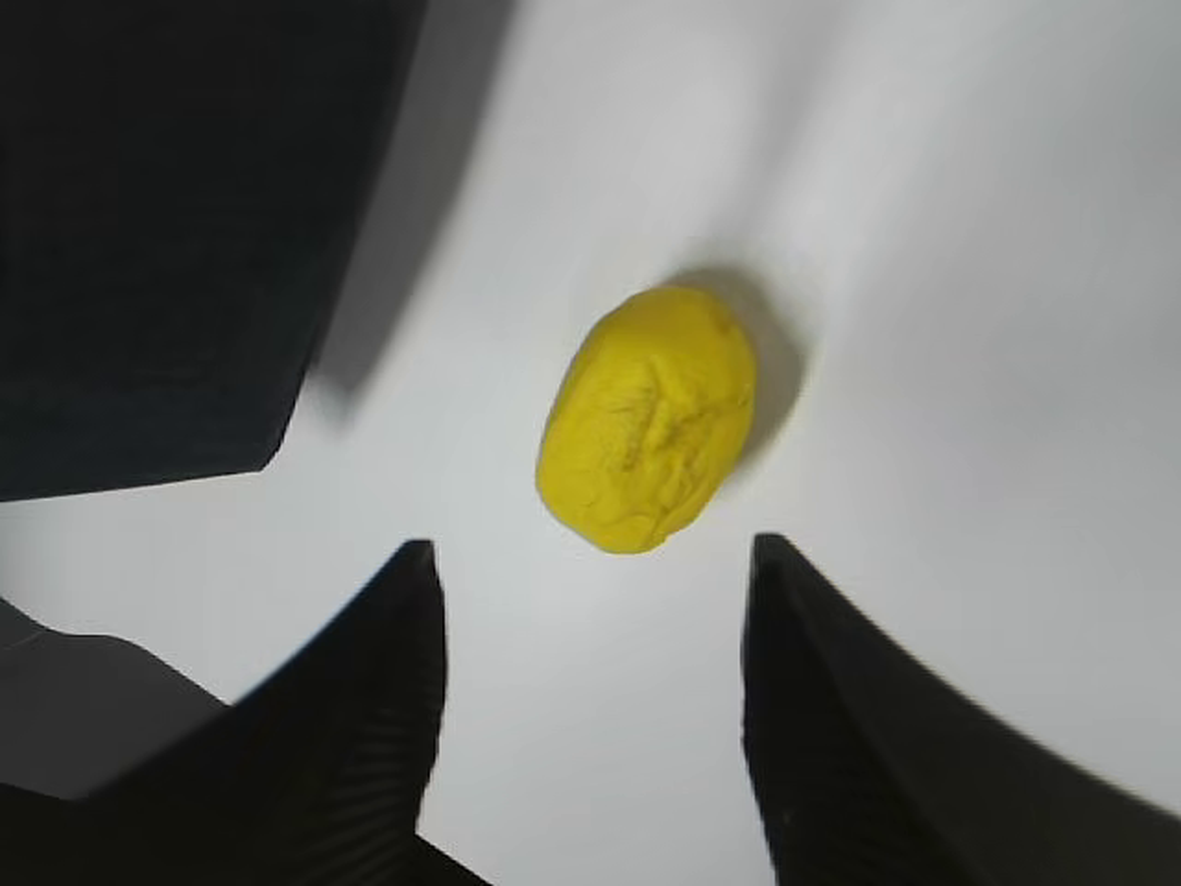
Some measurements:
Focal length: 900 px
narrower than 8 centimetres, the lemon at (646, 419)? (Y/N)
Y.
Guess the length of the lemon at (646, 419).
6.4 centimetres.
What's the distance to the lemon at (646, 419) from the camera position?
19.6 centimetres.
